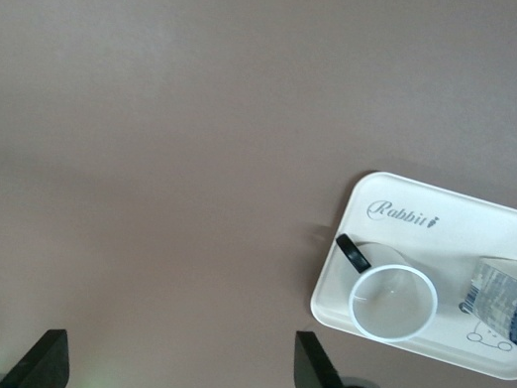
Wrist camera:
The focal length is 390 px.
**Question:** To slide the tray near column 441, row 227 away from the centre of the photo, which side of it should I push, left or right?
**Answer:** Left

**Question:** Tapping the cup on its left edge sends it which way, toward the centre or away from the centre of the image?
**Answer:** Away from the centre

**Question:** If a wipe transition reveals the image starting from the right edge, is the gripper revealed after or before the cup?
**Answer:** After

